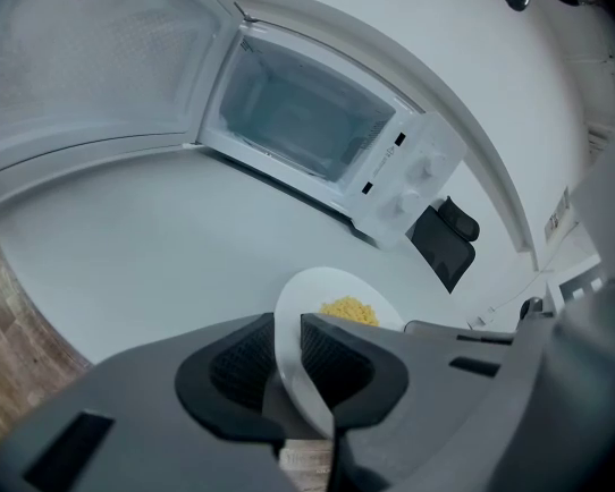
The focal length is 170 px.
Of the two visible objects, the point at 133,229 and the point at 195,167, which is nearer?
the point at 133,229

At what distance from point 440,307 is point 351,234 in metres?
0.259

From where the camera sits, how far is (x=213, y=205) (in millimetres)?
176

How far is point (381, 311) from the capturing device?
0.172m

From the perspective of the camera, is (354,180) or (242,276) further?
(354,180)

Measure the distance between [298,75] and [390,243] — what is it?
0.440 m

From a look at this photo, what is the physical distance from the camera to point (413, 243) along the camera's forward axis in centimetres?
95.4

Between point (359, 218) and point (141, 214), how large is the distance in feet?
1.038

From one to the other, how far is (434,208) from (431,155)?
99.6 centimetres

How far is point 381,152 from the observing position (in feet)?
0.864

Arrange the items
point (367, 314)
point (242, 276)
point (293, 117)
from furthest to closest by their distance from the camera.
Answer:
point (293, 117), point (367, 314), point (242, 276)

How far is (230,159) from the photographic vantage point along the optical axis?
0.297m

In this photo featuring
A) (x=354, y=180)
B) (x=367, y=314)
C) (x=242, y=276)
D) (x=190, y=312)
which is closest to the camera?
(x=190, y=312)

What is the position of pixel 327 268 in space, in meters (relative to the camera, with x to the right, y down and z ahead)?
(0.019, 0.021, 0.164)

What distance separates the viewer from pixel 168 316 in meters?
0.080

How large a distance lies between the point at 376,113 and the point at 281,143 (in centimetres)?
28.6

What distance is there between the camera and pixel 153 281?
3.39 inches

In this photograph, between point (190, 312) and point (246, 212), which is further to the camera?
point (246, 212)

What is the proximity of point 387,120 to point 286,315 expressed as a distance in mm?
331

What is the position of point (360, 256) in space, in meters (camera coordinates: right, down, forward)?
(0.087, 0.018, 0.281)

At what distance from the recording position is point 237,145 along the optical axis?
0.843 ft

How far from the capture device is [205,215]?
0.158 metres

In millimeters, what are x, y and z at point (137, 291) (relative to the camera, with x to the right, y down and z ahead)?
(-103, 31, 76)
